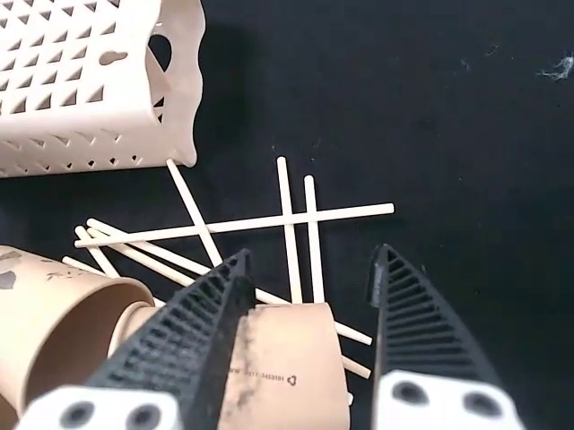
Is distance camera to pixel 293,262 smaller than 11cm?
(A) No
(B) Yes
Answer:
(A) No
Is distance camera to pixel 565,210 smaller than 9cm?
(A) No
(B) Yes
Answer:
(A) No
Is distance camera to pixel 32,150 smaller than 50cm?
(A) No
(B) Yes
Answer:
(B) Yes
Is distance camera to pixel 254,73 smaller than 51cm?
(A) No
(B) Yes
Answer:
(B) Yes
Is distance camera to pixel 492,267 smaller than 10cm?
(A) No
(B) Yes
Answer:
(A) No
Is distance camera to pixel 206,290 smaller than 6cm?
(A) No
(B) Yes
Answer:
(A) No
